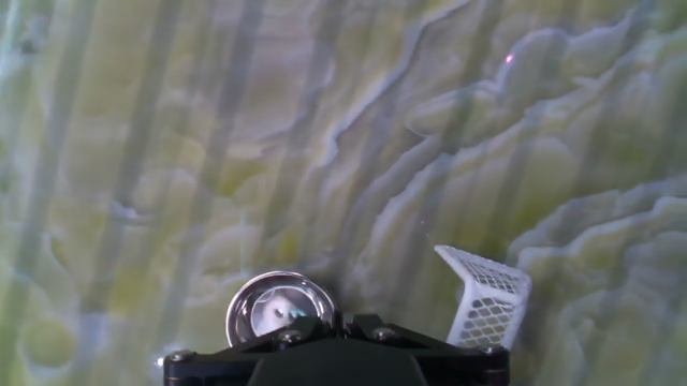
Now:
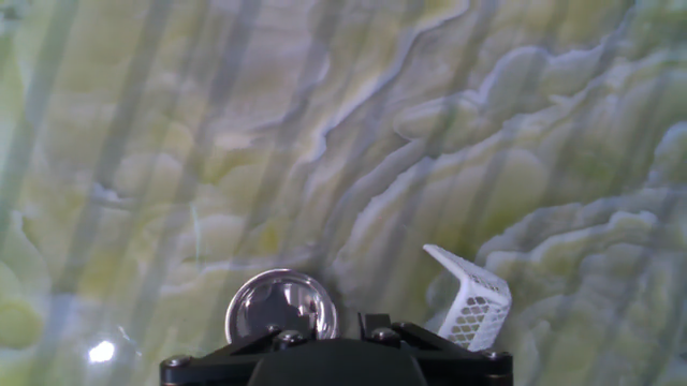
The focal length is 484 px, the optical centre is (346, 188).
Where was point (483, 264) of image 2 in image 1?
[515, 261]
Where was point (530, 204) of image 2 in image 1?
[562, 195]
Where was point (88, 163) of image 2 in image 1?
[108, 183]
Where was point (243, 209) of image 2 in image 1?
[259, 219]
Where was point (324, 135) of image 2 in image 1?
[335, 138]
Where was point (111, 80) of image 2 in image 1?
[123, 102]
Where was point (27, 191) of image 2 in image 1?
[53, 214]
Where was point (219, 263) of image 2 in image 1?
[240, 274]
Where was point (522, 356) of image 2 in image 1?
[565, 356]
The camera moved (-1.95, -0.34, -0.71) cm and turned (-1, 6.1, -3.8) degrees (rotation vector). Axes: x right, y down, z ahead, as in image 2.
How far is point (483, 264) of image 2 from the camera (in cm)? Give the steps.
In image 1: (515, 261)
Lens distortion: small
With the camera's turn undone = (515, 261) rotated by (1, -6.1, 3.8) degrees = (454, 259)
Shift in x = 454 - 483 = -29 px
Pixels from centre = 454 - 346 = 108 px
Depth = (focal length * move right - pixels from centre * move ahead) / shift = (484 * (-1.95) - 108 * (-0.71)) / (-29) = (-943.8 - (-76.68)) / (-29) = -867.12 / (-29) = 29.9 cm
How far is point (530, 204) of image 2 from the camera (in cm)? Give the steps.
In image 1: (562, 195)
Lens distortion: small
With the camera's turn undone = (562, 195) rotated by (1, -6.1, 3.8) degrees = (502, 198)
Shift in x = 502 - 530 = -28 px
Pixels from centre = 502 - 346 = 156 px
Depth = (focal length * move right - pixels from centre * move ahead) / shift = (484 * (-1.95) - 156 * (-0.71)) / (-28) = (-943.8 - (-110.76)) / (-28) = -833.04 / (-28) = 29.8 cm
